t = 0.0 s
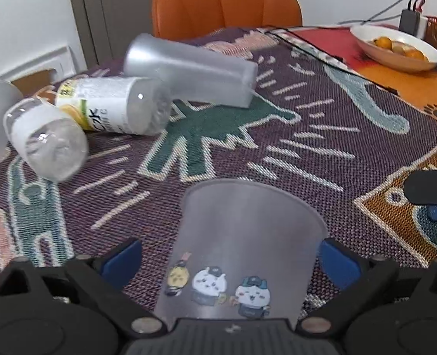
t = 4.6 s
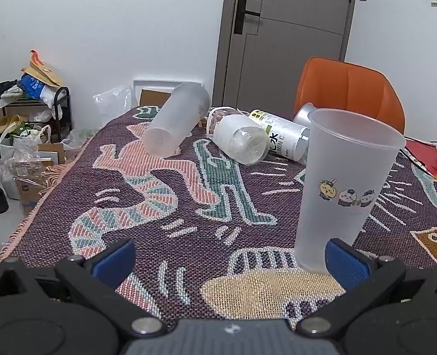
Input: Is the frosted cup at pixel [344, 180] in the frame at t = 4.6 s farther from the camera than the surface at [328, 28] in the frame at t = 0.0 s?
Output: no
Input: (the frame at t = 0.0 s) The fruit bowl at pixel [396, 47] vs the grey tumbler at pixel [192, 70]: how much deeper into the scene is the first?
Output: about 5.3 in
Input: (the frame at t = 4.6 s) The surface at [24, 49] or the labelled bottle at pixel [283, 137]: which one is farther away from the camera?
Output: the surface at [24, 49]
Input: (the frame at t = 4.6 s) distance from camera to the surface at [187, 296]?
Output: about 8.8 in
